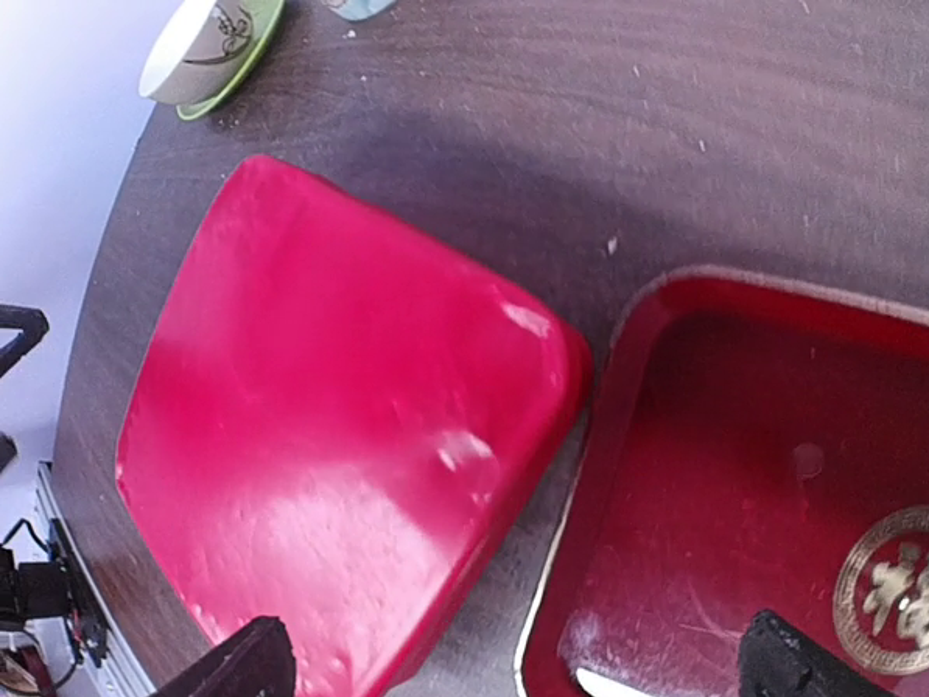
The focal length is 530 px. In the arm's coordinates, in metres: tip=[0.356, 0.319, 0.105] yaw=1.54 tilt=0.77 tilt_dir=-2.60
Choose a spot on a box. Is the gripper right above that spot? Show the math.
Box: at (343, 451)
Spot straight below the gripper: (636, 575)
Error right in the picture ≈ -0.066 m
Error up in the picture ≈ 0.043 m
Picture right, in the arm's axes = (cos(yaw), sin(yaw)) = (cos(1.54), sin(1.54)) = (0.031, 1.000)
Picture up, in the arm's axes = (-sin(yaw), cos(yaw)) = (-1.000, 0.031)
Move = error right × picture right + error up × picture up = -0.066 × (0.031, 1.000) + 0.043 × (-1.000, 0.031) = (-0.045, -0.065) m
New position = tip + move = (0.356, 0.319) + (-0.045, -0.065) = (0.311, 0.254) m
Length of the move = √((-0.045)² + (-0.065)²) = 0.079 m
Lined up (within 0.02 m)? 0.079 ≥ 0.02, so no
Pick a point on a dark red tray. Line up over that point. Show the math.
Dark red tray: at (777, 515)
Spot straight below the gripper: (636, 575)
Error right in the picture ≈ 0.049 m
Error up in the picture ≈ 0.019 m
Picture right, in the arm's axes = (cos(yaw), sin(yaw)) = (cos(1.54), sin(1.54)) = (0.031, 1.000)
Picture up, in the arm's axes = (-sin(yaw), cos(yaw)) = (-1.000, 0.031)
Move = error right × picture right + error up × picture up = 0.049 × (0.031, 1.000) + 0.019 × (-1.000, 0.031) = (-0.017, 0.050) m
New position = tip + move = (0.356, 0.319) + (-0.017, 0.050) = (0.339, 0.369) m
Length of the move = √((-0.017)² + 0.050²) = 0.053 m
Lined up to begin with (within 0.02 m)? 0.053 ≥ 0.02, so no
